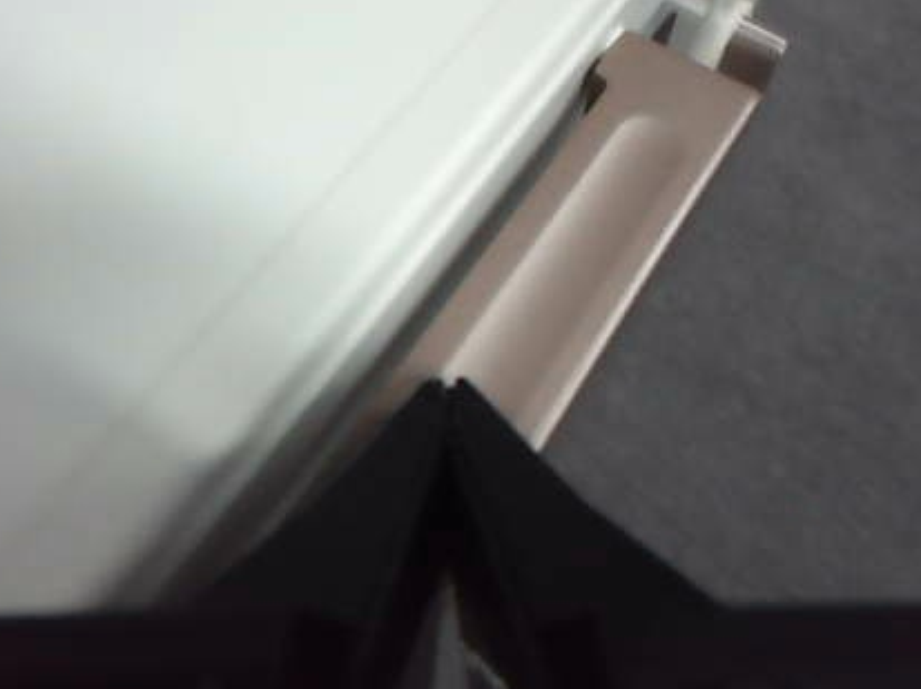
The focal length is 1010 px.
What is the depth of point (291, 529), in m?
0.092
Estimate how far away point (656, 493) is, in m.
0.327
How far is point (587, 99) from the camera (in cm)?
17.1
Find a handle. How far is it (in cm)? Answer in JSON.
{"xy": [607, 244], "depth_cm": 15.1}
